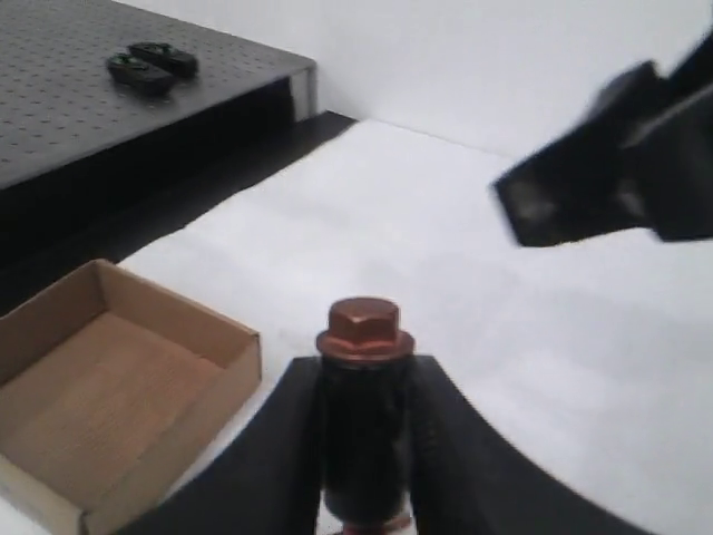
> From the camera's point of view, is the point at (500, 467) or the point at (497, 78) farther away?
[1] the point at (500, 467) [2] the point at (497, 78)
2
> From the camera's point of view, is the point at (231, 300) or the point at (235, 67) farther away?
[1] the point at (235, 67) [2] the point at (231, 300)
1
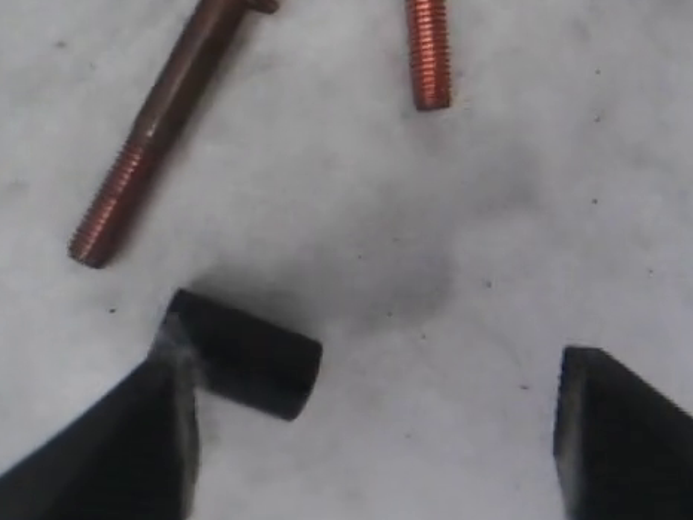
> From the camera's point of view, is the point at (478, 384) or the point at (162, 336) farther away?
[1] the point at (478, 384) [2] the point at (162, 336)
1
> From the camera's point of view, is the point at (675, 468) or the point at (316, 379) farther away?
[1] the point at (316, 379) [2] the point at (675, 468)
1
